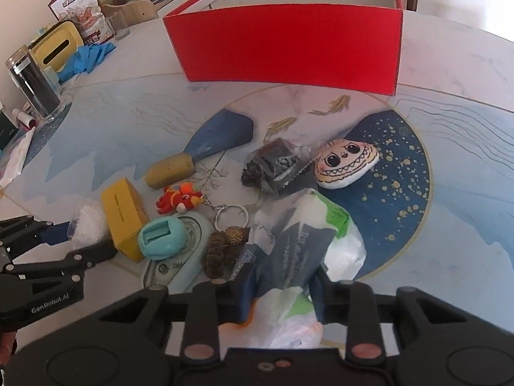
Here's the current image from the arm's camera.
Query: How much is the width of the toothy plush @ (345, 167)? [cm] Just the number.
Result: 5.2
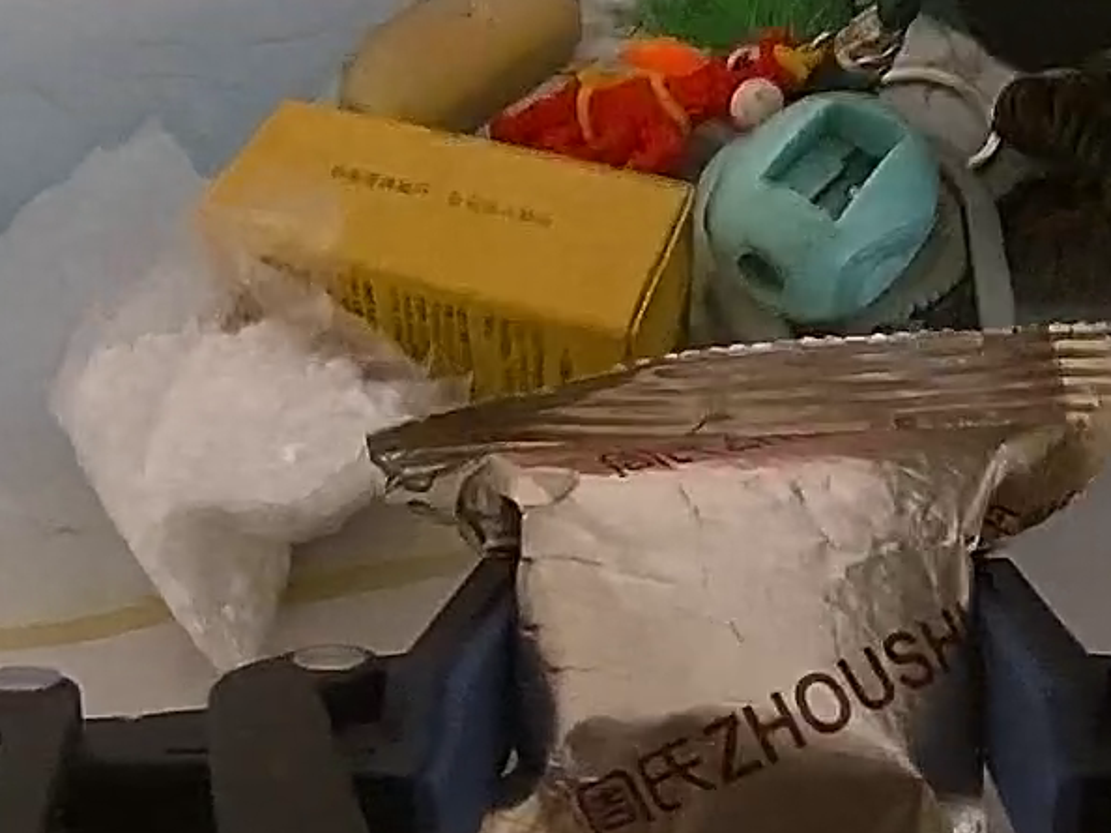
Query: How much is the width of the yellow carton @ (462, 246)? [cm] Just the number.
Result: 3.7
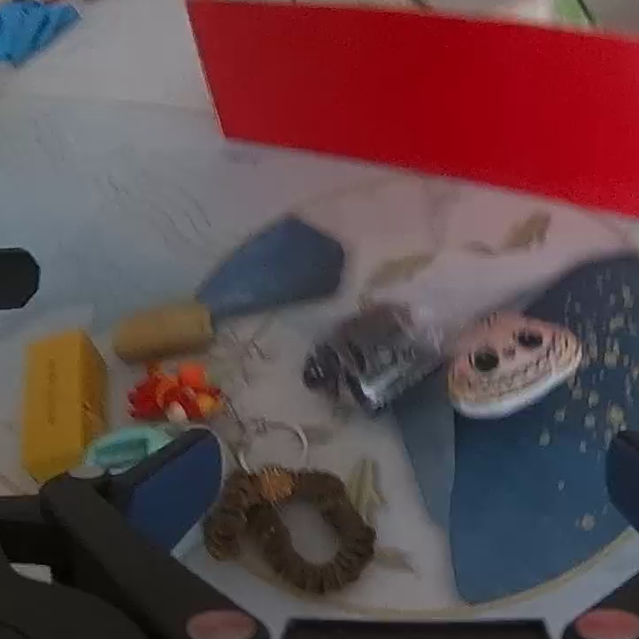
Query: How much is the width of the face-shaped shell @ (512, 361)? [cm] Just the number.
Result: 5.4
